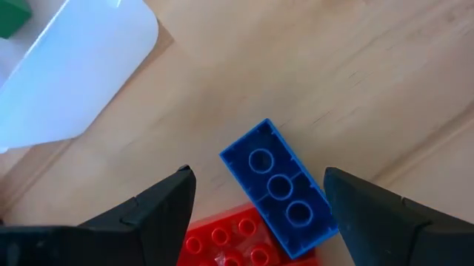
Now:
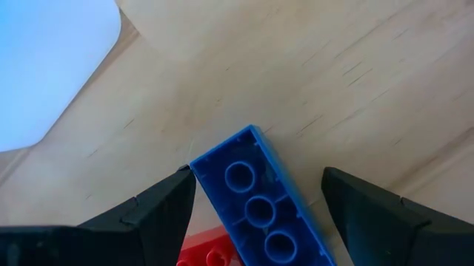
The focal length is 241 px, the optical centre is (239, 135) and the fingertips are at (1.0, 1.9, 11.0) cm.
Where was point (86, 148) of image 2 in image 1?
[124, 139]
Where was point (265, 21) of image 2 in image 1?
[283, 34]
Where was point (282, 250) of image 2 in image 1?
[300, 216]
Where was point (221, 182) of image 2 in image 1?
[246, 167]
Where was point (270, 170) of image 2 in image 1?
[286, 153]
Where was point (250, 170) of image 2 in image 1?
[269, 155]
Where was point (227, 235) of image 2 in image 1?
[254, 208]
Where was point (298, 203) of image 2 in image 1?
[310, 177]
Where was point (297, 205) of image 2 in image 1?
[309, 178]
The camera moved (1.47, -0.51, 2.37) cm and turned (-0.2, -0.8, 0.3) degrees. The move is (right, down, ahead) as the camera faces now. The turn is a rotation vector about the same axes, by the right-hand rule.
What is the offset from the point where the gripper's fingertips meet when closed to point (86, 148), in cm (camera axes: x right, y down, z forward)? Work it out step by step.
In image 1: (124, 139)
Lens distortion: small
Corrected for the turn = (124, 139) rotated by (0.2, 0.8, -0.3) degrees = (128, 139)
Parallax in x = 128 - 86 = 42 px
Pixels from centre = 128 - 239 = -111 px
Depth = (focal length * move right - pixels from centre * move ahead) / parallax = (241 * 1.47 - (-111) * 2.37) / 42 = (354.27 - (-263.07)) / 42 = 617.34 / 42 = 14.7 cm
Right of the camera = (x - centre x) * depth / focal length = (86 - 239) * 14.7 / 241 = -9.3 cm
Down from the camera = (y - centre y) * depth / focal length = (148 - 135) * 14.7 / 241 = 0.8 cm
Offset = (right, down, depth) - fingertips = (-9.3, 0.8, 14.7) - (1.0, 1.9, 11.0) = (-10.3, -1.1, 3.7) cm
Between the fingers? no
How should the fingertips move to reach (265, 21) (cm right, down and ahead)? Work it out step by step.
In image 1: (283, 34)
Lens distortion: small
Corrected for the turn = (283, 34) rotated by (0.2, 0.8, -0.3) degrees = (286, 33)
Parallax in x = 286 - 265 = 21 px
Pixels from centre = 286 - 239 = 47 px
Depth = (focal length * move right - pixels from centre * move ahead) / parallax = (241 * 1.47 - 47 * 2.37) / 21 = (354.27 - 111.39) / 21 = 242.88 / 21 = 11.6 cm
Right of the camera = (x - centre x) * depth / focal length = (265 - 239) * 11.6 / 241 = 1.3 cm
Down from the camera = (y - centre y) * depth / focal length = (21 - 135) * 11.6 / 241 = -5.5 cm
Offset = (right, down, depth) - fingertips = (1.3, -5.5, 11.6) - (1.0, 1.9, 11.0) = (0.3, -7.4, 0.6) cm
Between the fingers? no
